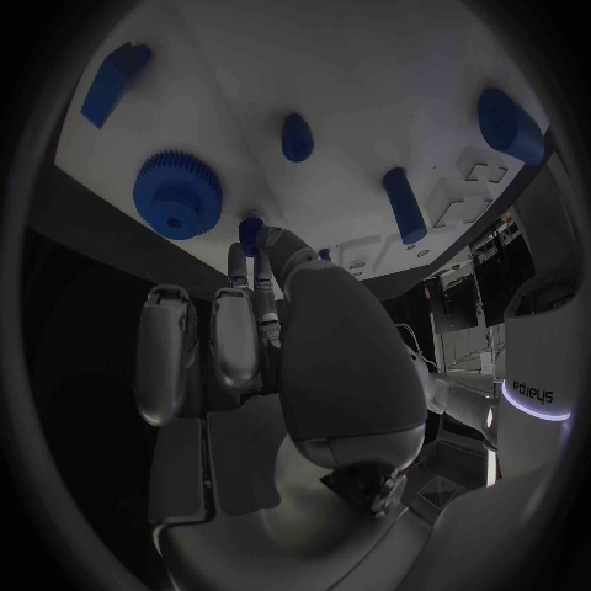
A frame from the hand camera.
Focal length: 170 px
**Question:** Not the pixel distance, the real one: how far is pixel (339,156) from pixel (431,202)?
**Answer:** roughly 12.6 cm

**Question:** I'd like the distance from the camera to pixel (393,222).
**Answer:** roughly 15.8 cm

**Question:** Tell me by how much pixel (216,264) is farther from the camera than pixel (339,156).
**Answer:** roughly 11.4 cm

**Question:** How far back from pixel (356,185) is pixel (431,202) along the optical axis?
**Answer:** roughly 2.7 cm

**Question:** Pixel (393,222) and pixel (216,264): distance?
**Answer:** roughly 21.3 cm

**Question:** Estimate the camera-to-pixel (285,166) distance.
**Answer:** roughly 8.1 cm

